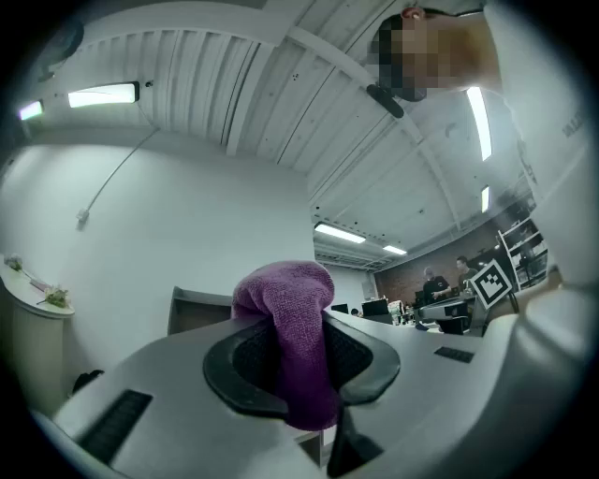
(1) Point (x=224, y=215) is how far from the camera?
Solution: Approximately 1.045 m
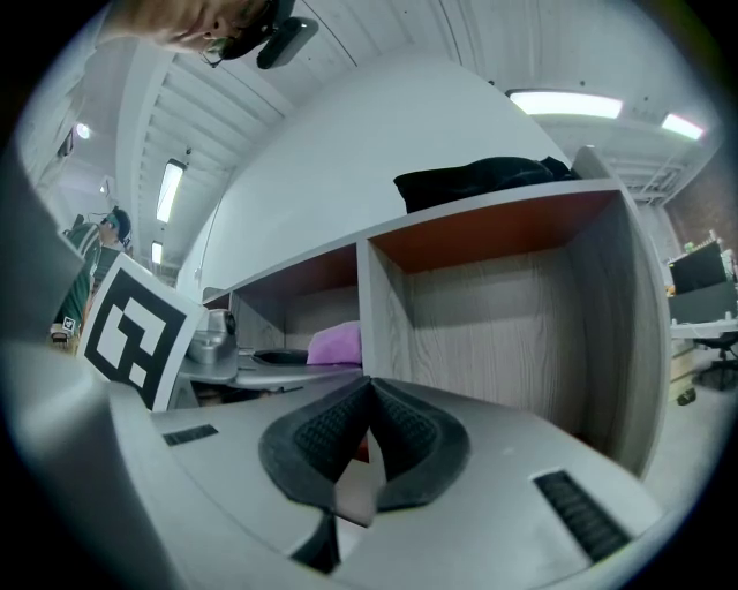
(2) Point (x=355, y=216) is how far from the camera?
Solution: Approximately 0.360 m
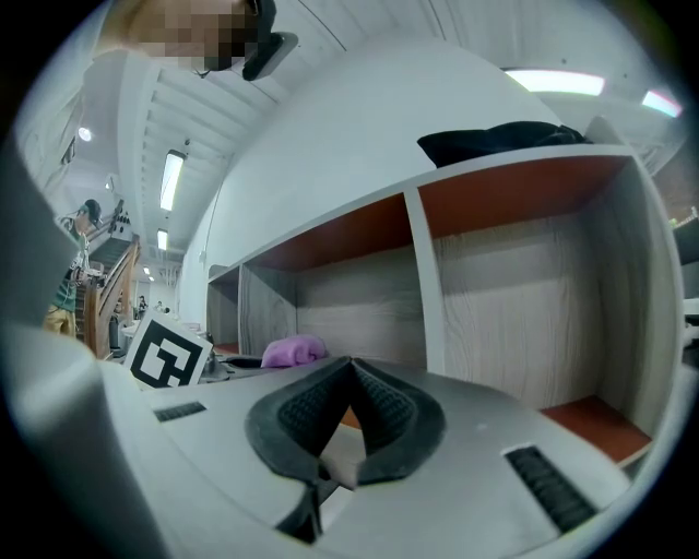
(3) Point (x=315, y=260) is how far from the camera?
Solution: Approximately 0.306 m
